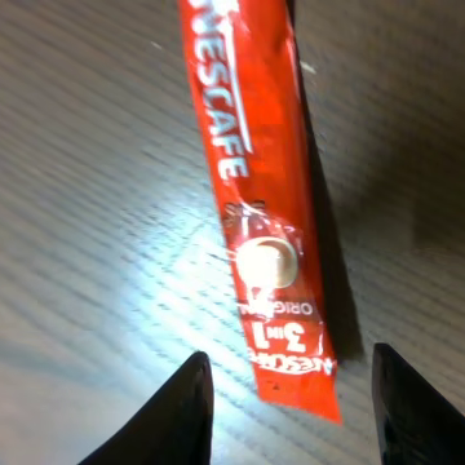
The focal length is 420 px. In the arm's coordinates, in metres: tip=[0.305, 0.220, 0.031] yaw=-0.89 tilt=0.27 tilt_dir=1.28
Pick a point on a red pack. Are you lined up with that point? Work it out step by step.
Red pack: pixel (240, 52)
Where the gripper would land: (297, 326)
Offset right in the image ~ -0.014 m
Offset up in the image ~ 0.076 m
Image right, in the arm's axes = (cos(yaw), sin(yaw)) = (cos(-0.89), sin(-0.89)) = (0.629, -0.777)
Image up, in the arm's axes = (-sin(yaw), cos(yaw)) = (0.777, 0.629)
Move = offset right * image right + offset up * image up = -0.014 * (0.629, -0.777) + 0.076 * (0.777, 0.629) = (0.050, 0.059) m
New position = tip + move = (0.305, 0.220) + (0.050, 0.059) = (0.355, 0.279) m
Length of the move = sqrt(0.050**2 + 0.059**2) = 0.077 m
Lined up (within 0.02 m)? 0.077 >= 0.02, so no
